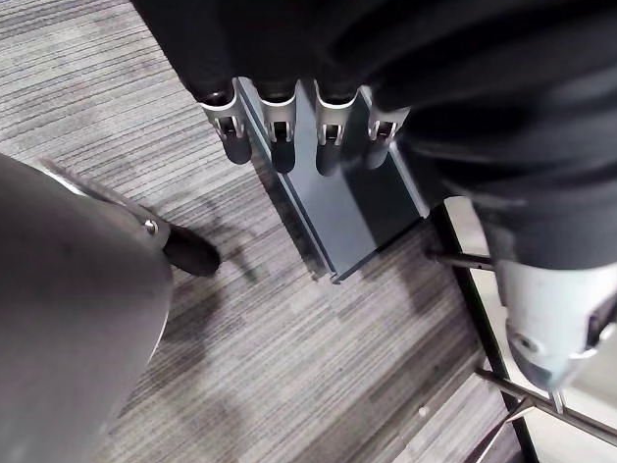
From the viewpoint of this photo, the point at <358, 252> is 53.0 cm away.
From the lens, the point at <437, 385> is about 77.6 cm away.
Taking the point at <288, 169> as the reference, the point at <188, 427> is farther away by 38.1 cm.
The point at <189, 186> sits 54.7 cm from the camera.
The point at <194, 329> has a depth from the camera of 55.5 cm.
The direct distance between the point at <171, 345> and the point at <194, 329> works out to 4.6 cm.
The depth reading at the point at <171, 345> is 54.0 cm.
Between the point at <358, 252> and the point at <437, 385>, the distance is 51.3 cm.
